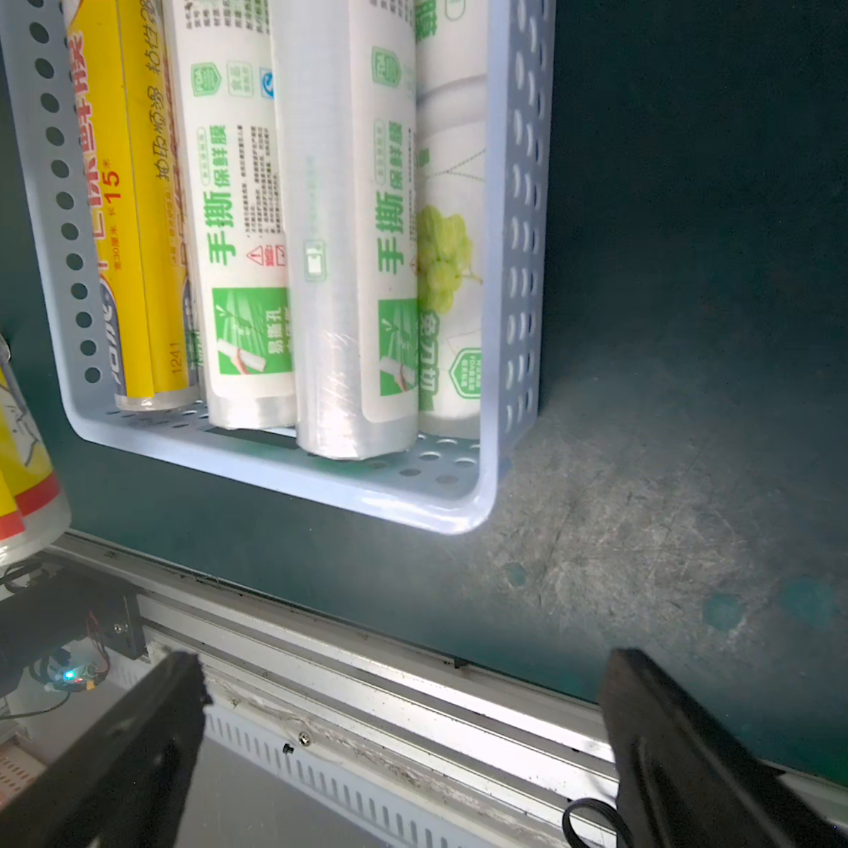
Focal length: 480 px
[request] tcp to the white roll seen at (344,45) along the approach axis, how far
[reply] 110 mm
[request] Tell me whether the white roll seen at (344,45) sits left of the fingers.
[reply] Yep
